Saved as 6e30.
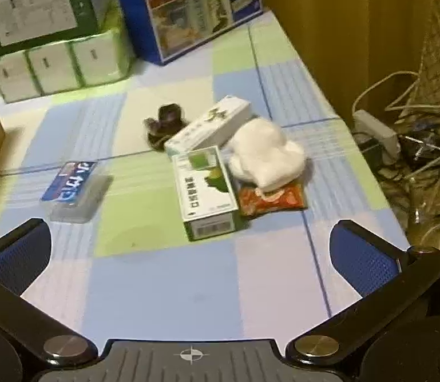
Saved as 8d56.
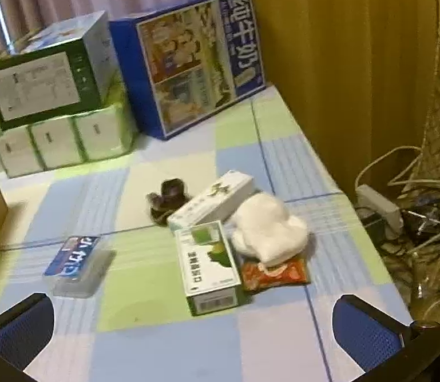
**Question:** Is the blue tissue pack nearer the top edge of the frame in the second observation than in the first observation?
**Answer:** no

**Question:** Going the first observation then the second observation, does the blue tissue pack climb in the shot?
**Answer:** no

